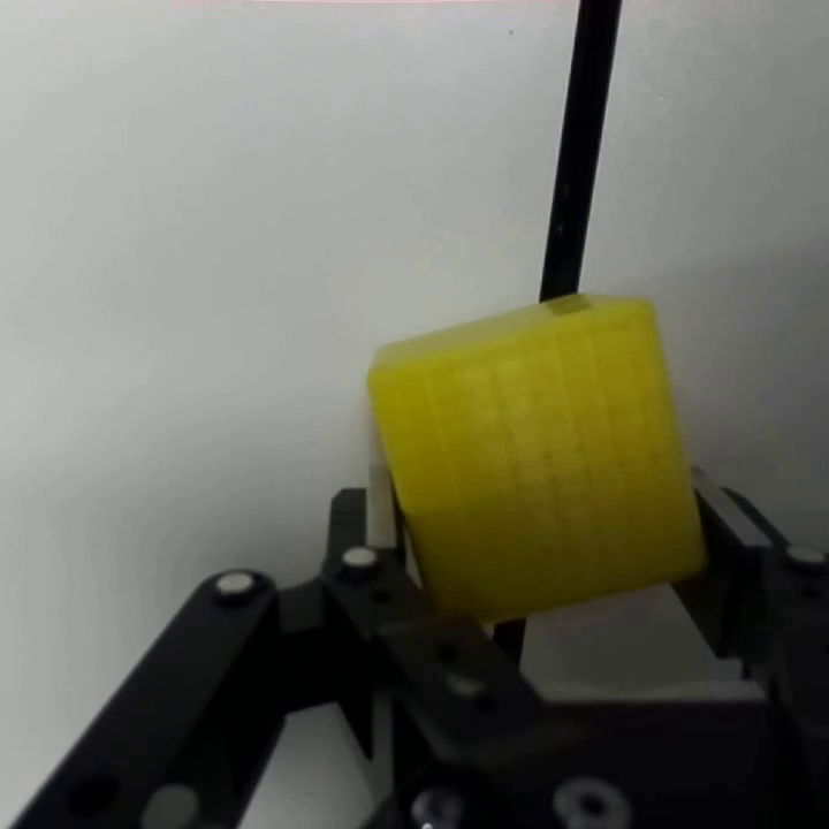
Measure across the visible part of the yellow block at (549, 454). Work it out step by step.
True size ≈ 5.1 cm
Edges: (397, 491), (676, 425)
Apparent size = sqrt((676 - 397)^2 + (491 - 425)^2) = 287 px
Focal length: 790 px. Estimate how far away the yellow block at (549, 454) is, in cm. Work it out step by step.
Depth = focal length * true size / apparent size = 790 * 5.1 / 287 = 14.0 cm
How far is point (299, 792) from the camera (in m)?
0.22
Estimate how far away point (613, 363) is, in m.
0.14
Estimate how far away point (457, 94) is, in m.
0.18
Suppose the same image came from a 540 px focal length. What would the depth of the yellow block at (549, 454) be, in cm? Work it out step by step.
Depth = focal length * true size / apparent size = 540 * 5.1 / 287 = 9.6 cm
